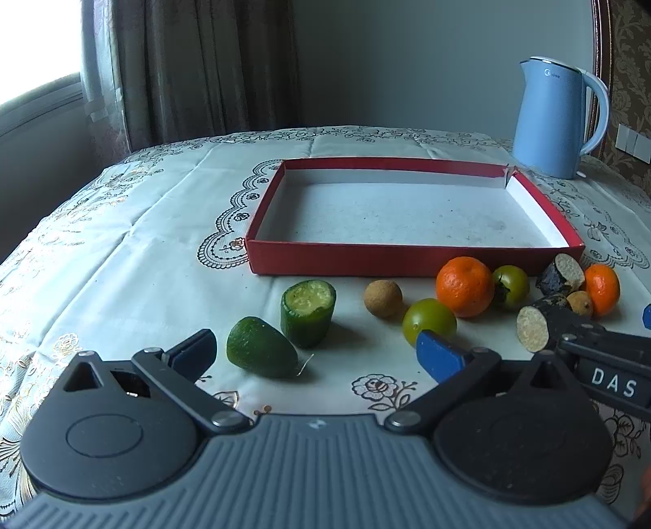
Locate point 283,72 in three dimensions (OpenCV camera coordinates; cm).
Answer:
(-15.1, -83.4, 117.6)

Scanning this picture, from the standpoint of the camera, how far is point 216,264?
0.869 feet

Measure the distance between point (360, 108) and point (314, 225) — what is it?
1.09 metres

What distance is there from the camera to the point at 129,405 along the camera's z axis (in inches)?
2.32

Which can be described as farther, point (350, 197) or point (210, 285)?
point (350, 197)

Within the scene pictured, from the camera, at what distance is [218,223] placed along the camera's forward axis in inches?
12.81

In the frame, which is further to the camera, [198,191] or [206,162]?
[206,162]

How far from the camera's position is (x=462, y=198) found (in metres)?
0.34

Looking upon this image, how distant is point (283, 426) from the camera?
5.5 centimetres

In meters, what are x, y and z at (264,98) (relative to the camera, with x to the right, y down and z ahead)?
(-0.223, -0.679, 1.149)

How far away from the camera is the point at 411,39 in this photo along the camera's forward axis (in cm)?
92.6

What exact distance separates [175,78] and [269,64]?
52.2 centimetres

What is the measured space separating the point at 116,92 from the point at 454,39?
1165 mm

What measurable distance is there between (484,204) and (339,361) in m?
0.28

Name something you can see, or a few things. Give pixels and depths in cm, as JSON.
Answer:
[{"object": "shallow red box", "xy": [407, 258], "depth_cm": 22.0}]

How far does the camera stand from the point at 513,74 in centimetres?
81.5

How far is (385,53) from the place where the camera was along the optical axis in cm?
100.1
